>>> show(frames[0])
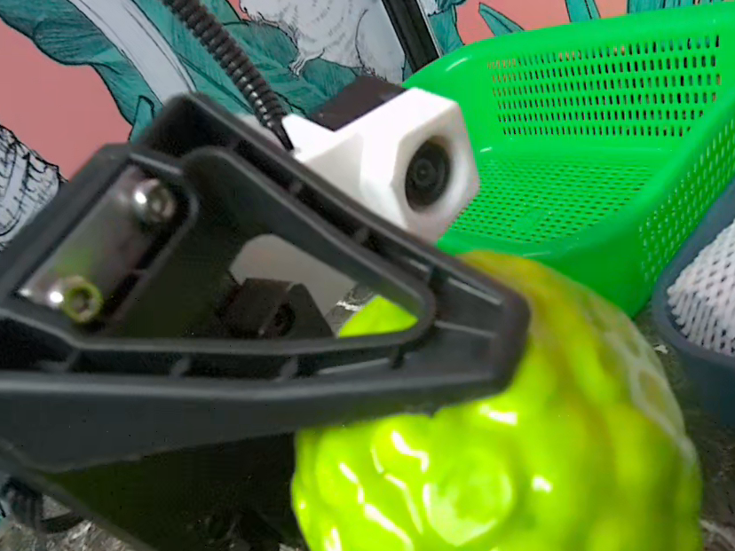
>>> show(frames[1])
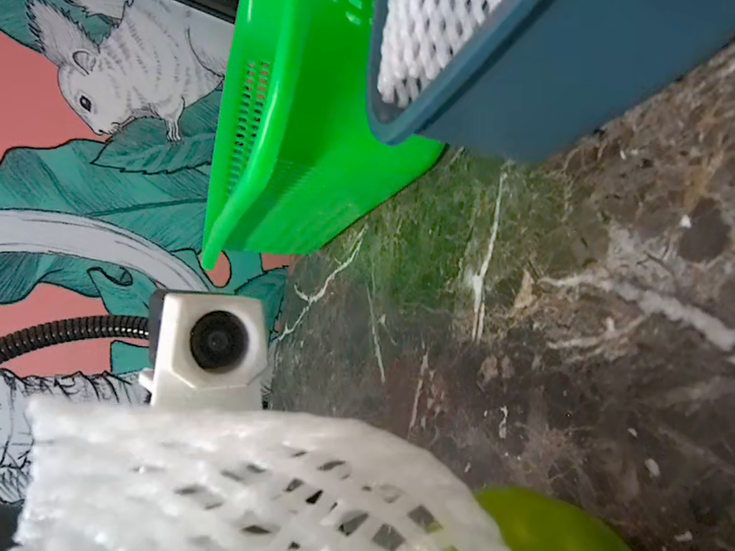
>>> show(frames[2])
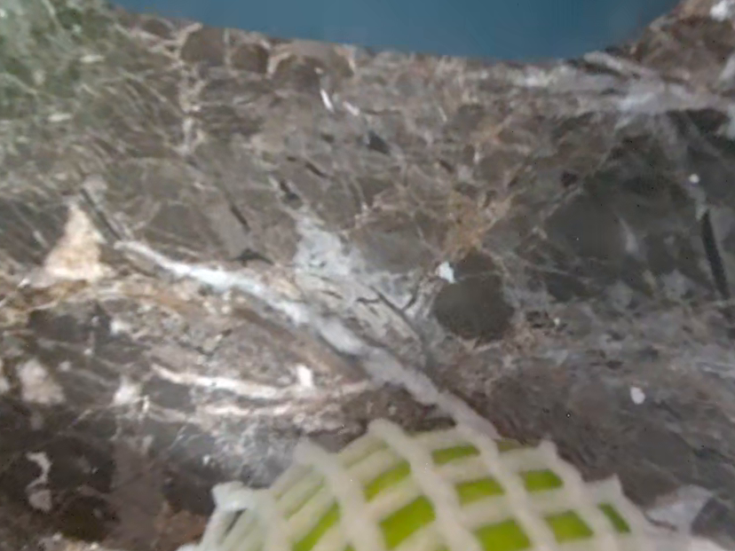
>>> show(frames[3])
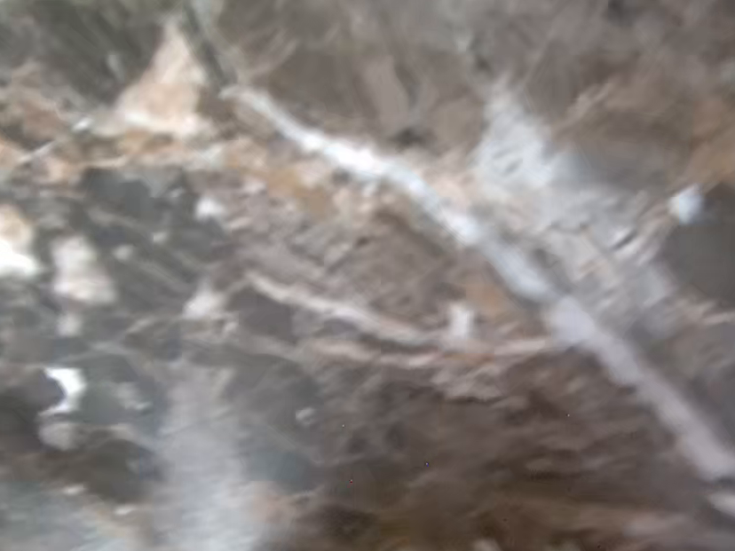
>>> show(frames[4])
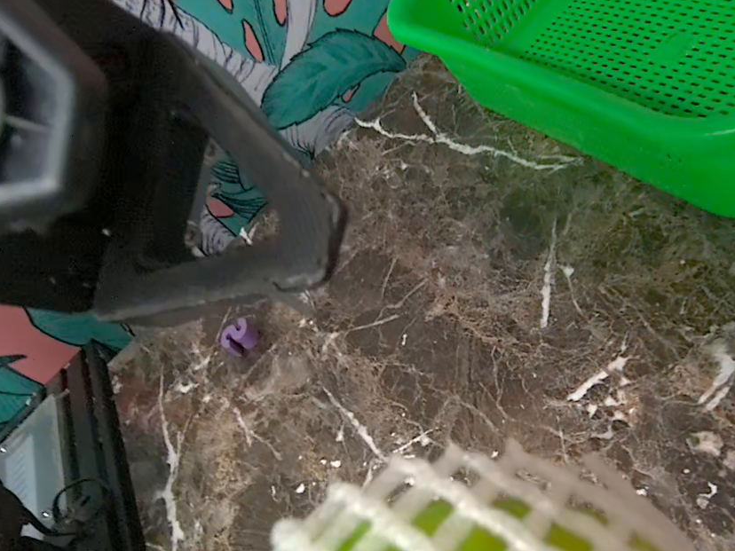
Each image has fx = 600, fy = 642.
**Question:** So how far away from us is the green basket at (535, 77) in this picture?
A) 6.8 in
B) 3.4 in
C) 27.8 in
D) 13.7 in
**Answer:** D

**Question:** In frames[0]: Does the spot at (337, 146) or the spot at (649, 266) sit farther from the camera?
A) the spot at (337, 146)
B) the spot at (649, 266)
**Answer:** B

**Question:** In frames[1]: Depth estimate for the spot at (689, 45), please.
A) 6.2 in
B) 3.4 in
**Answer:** A

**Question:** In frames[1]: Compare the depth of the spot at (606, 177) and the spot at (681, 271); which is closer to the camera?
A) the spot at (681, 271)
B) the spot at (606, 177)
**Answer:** A

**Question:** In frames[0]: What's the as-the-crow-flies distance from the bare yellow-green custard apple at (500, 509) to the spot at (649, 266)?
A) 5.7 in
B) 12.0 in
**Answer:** B

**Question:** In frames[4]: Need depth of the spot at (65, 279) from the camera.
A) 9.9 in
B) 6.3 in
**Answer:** B

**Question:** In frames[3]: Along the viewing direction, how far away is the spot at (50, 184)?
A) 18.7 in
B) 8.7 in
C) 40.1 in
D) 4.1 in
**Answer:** D

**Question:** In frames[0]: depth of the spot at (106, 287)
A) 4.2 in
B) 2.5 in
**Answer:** A

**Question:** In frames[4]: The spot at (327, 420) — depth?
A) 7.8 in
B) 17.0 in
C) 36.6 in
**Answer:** B

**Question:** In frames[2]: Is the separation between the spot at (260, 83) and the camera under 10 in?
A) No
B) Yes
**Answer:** B

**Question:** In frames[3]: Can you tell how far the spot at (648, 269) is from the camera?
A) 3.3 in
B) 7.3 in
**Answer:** A

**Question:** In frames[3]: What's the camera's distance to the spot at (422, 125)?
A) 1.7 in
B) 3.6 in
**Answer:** B

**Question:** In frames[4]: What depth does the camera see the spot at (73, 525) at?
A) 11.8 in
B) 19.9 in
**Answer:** B

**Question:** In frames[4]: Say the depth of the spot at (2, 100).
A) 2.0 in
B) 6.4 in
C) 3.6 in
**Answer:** C

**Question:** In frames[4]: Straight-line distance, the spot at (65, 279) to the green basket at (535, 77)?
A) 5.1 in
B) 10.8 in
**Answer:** B

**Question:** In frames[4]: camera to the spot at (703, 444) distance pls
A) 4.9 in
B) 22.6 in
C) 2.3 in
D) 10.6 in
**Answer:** D

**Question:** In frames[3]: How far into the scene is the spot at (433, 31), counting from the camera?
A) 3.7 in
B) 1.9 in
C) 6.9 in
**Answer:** A

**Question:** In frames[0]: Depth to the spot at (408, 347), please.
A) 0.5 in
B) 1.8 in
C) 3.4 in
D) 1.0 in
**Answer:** C

